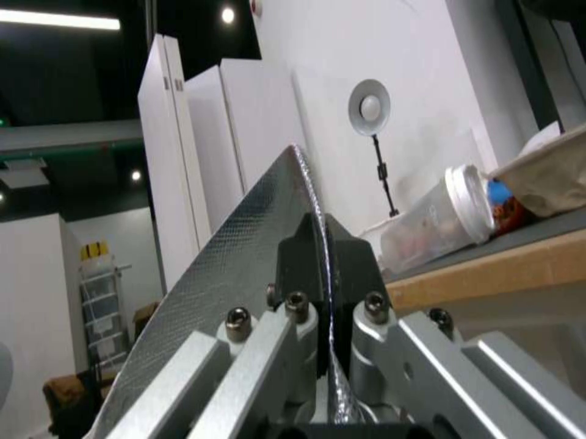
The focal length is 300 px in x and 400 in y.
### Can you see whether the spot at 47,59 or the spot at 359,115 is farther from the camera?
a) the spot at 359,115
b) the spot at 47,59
b

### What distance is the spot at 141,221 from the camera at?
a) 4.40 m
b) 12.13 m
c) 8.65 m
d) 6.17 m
d

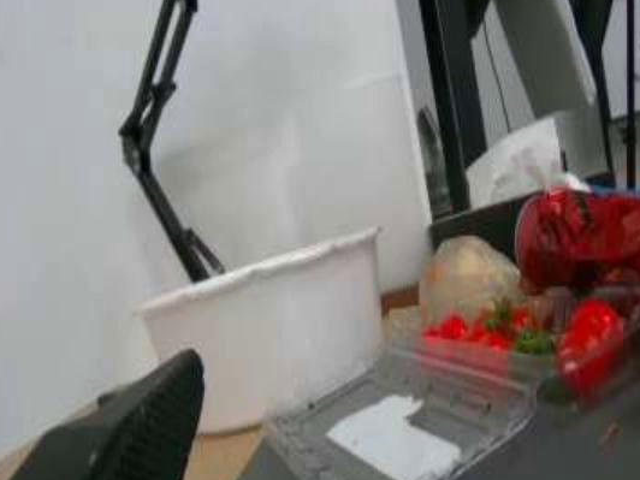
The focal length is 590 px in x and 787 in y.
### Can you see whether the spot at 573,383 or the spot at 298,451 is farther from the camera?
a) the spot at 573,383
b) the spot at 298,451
b

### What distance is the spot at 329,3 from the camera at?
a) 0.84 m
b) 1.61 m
a

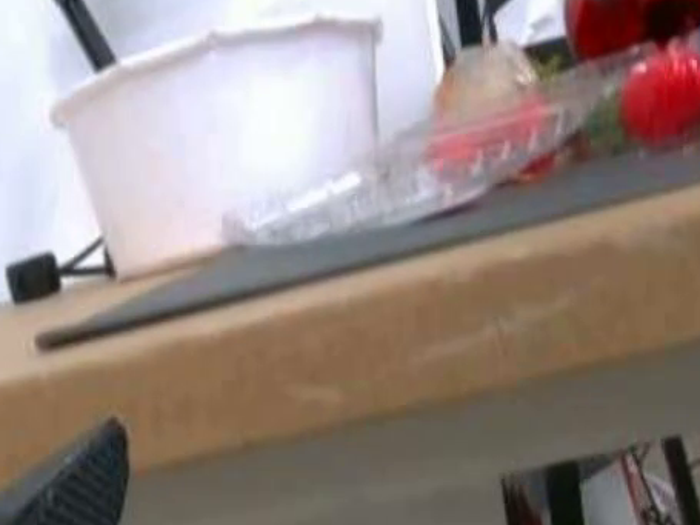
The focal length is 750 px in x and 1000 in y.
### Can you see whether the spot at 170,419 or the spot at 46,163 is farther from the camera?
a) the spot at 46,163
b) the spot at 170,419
a

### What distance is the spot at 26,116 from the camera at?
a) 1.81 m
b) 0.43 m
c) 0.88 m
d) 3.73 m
c

